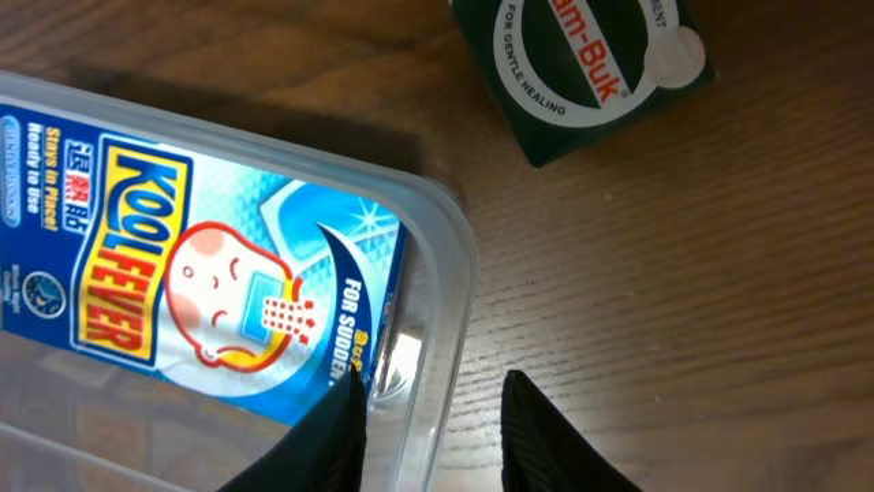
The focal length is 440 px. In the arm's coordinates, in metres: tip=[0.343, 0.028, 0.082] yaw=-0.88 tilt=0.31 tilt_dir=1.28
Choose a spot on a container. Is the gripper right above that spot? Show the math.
Container: at (107, 429)
Where the gripper would land: (473, 288)
Gap right in the image ≈ -0.199 m
Gap up in the image ≈ -0.091 m
Image right, in the arm's axes = (cos(yaw), sin(yaw)) = (cos(-0.88), sin(-0.88)) = (0.637, -0.771)
Image up, in the arm's axes = (-sin(yaw), cos(yaw)) = (0.771, 0.637)
Move = gap right × image right + gap up × image up = -0.199 × (0.637, -0.771) + (-0.091) × (0.771, 0.637) = (-0.197, 0.095) m
Target = tip + move = (0.343, 0.028) + (-0.197, 0.095) = (0.146, 0.123) m
Distance to move = √((-0.197)² + 0.095²) = 0.219 m
Lined up (within 0.02 m)? 0.219 ≥ 0.02, so no
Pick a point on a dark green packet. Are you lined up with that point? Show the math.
Dark green packet: at (587, 60)
Where the gripper would land: (473, 288)
Gap right in the image ≈ 0.037 m
Gap up in the image ≈ 0.084 m
Image right, in the arm's axes = (cos(yaw), sin(yaw)) = (cos(-0.88), sin(-0.88)) = (0.637, -0.771)
Image up, in the arm's axes = (-sin(yaw), cos(yaw)) = (0.771, 0.637)
Move = gap right × image right + gap up × image up = 0.037 × (0.637, -0.771) + 0.084 × (0.771, 0.637) = (0.088, 0.025) m
Target = tip + move = (0.343, 0.028) + (0.088, 0.025) = (0.431, 0.053) m
Distance to move = √(0.088² + 0.025²) = 0.091 m
Lined up (within 0.02 m)? 0.091 ≥ 0.02, so no
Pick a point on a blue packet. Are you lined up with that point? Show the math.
Blue packet: at (201, 268)
Where the gripper would land: (473, 288)
Gap right in the image ≈ -0.103 m
Gap up in the image ≈ 0.012 m
Image right, in the arm's axes = (cos(yaw), sin(yaw)) = (cos(-0.88), sin(-0.88)) = (0.637, -0.771)
Image up, in the arm's axes = (-sin(yaw), cos(yaw)) = (0.771, 0.637)
Move = gap right × image right + gap up × image up = -0.103 × (0.637, -0.771) + 0.012 × (0.771, 0.637) = (-0.056, 0.087) m
Target = tip + move = (0.343, 0.028) + (-0.056, 0.087) = (0.287, 0.115) m
Distance to move = √((-0.056)² + 0.087²) = 0.103 m
Lined up (within 0.02 m)? 0.103 ≥ 0.02, so no
